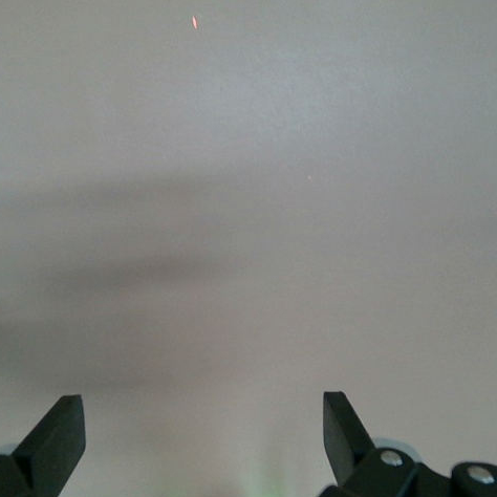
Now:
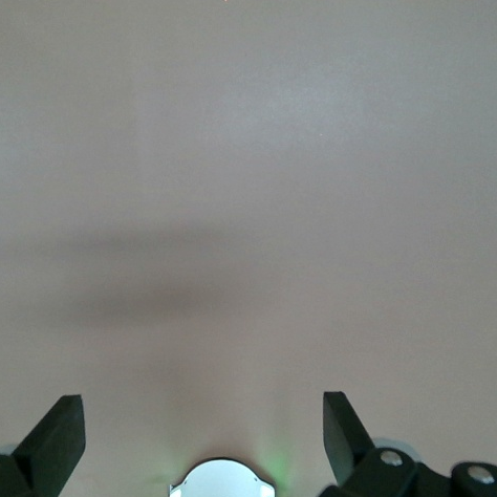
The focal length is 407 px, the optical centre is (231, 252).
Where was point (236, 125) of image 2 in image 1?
[212, 170]
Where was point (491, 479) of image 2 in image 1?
on the gripper
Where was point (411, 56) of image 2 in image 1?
[408, 88]
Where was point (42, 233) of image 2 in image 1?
out of view
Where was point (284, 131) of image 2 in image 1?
[267, 176]
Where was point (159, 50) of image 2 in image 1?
[119, 88]
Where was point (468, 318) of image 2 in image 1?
[468, 364]
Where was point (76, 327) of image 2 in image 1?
[43, 394]
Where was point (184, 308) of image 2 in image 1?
[162, 369]
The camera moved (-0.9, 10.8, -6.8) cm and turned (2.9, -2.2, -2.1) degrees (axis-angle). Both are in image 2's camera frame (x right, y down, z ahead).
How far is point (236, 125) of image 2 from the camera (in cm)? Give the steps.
Same point in image 1: (212, 170)
Lens distortion: small
Corrected for the turn = (212, 170) rotated by (-2.9, 2.2, 2.1) degrees = (230, 191)
Parallax in y = 191 − 125 = 66 px
Pixels from centre = 191 − 252 = -61 px
Depth = (focal length × move down − pixels from centre × move ahead) / parallax = (407 × 10.8 − (-61) × (-6.8)) / 66 = (4395.6 − 414.8) / 66 = 3980.8 / 66 = 60.3 cm
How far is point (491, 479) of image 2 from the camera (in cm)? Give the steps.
Same point in image 1: it moves with the camera, so can't triangulate
Depth ≈ 9.2 cm
